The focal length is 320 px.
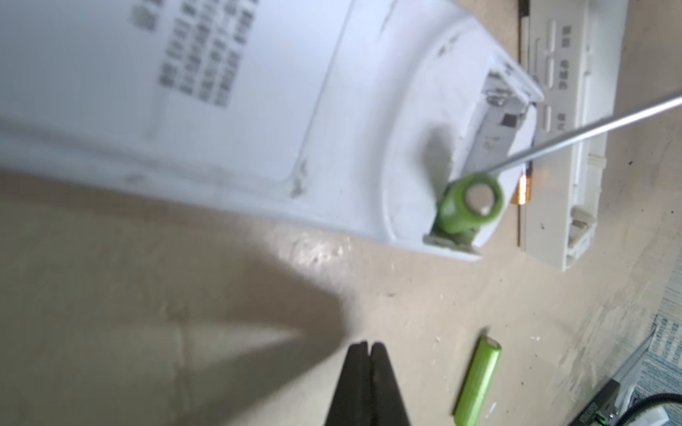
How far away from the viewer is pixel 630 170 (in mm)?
216

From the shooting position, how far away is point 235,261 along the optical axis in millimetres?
78

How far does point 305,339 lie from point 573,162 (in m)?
0.108

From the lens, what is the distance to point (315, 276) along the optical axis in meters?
0.092

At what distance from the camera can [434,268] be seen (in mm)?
120

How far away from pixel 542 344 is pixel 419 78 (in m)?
0.222

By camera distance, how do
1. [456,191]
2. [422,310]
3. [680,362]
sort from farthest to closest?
[680,362]
[422,310]
[456,191]

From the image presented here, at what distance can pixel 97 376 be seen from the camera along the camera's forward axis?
71mm

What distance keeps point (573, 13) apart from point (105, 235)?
131 mm

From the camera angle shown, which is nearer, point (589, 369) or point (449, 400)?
point (449, 400)

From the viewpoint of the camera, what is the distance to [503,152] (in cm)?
8.7

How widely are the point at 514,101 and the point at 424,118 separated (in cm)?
3.7

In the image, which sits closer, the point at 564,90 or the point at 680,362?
the point at 564,90

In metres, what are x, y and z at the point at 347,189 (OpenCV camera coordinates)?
(0.002, -0.005, 0.066)

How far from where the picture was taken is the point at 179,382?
8.1cm

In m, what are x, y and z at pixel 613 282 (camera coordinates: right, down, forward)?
(0.248, 0.059, 0.277)

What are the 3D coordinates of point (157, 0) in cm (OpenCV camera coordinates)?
(-2.4, -2.6, 4.2)

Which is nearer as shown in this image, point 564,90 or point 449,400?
point 564,90

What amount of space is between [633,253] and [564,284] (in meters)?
0.159

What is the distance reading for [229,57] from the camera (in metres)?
0.048

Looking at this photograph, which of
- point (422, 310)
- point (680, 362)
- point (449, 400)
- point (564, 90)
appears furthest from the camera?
point (680, 362)

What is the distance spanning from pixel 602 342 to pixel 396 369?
319 mm

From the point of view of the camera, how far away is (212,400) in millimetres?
87
